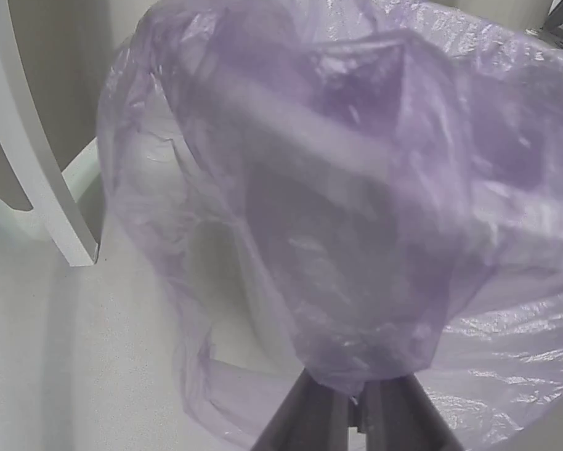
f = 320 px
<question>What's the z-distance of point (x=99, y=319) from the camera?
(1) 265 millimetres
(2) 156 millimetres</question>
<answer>(1)</answer>
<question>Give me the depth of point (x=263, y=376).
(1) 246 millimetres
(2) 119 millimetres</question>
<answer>(1)</answer>
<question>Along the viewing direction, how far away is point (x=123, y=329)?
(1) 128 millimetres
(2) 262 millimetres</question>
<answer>(2)</answer>
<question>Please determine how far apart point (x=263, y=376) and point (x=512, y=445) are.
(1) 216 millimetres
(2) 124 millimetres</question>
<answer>(1)</answer>
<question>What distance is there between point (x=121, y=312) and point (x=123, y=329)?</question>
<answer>17 millimetres</answer>
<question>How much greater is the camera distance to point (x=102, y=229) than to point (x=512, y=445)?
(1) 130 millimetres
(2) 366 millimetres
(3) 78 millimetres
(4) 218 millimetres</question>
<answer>(1)</answer>
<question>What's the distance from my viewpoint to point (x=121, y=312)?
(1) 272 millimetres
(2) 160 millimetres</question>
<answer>(1)</answer>
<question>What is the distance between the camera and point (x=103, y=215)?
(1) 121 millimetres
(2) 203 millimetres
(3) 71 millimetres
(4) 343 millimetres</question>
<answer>(4)</answer>
